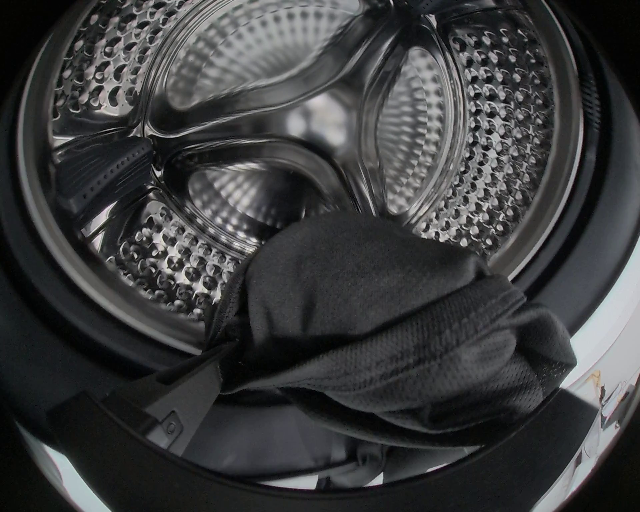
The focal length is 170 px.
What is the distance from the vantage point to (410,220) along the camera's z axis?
1.011 ft

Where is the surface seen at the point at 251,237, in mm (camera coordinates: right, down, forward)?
(-116, -30, 283)

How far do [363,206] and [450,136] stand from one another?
20.2cm

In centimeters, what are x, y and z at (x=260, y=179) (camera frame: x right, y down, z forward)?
(-8.5, -10.9, 23.0)

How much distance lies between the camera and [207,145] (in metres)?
0.176

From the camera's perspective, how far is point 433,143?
236 millimetres

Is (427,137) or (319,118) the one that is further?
(427,137)

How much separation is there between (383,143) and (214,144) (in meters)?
0.232

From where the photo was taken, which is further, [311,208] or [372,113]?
[311,208]

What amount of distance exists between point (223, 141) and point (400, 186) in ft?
0.960

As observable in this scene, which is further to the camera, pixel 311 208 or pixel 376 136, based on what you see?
pixel 311 208

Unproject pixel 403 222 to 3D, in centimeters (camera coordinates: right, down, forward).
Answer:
(16.3, -6.4, 31.2)

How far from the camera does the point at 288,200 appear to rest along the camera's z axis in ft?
0.853

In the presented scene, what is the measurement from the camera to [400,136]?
8.80 inches

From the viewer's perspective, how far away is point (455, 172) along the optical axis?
23.0cm

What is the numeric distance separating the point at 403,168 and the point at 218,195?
12.20 inches

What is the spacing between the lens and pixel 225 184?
22.5 cm

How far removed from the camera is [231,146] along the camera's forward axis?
0.183 metres

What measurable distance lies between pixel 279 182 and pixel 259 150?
0.176 ft

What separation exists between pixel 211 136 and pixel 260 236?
0.171 m

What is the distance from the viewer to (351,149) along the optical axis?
0.208m
